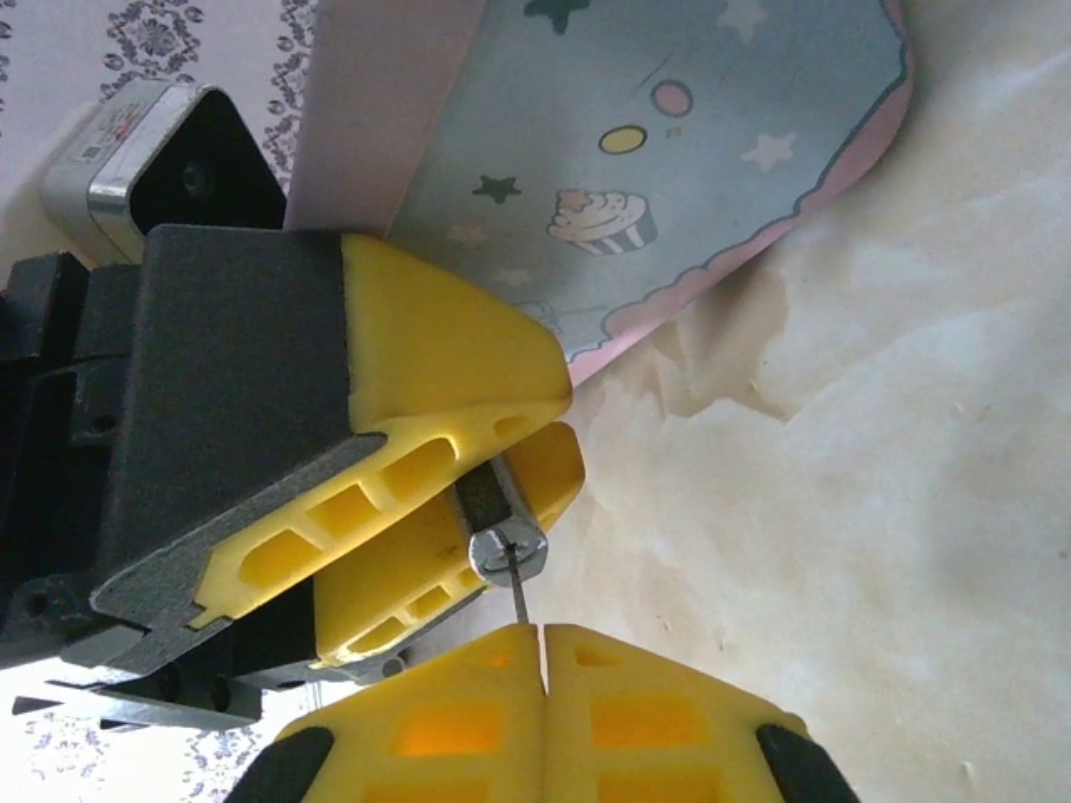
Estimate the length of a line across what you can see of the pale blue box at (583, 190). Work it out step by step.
Physical size ≈ 7.8 cm
Opposite edges: (292, 190), (837, 190)
Apparent size = 837 − 292 = 545 px
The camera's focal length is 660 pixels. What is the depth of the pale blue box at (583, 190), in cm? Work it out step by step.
Distance from the camera = focal length × physical size / apparent size = 660 × 7.8 / 545 = 9.4 cm
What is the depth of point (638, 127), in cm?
8.2
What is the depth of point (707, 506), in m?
0.12
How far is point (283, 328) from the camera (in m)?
0.08
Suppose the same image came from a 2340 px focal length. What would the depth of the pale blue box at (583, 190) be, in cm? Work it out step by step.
Distance from the camera = focal length × physical size / apparent size = 2340 × 7.8 / 545 = 33.5 cm
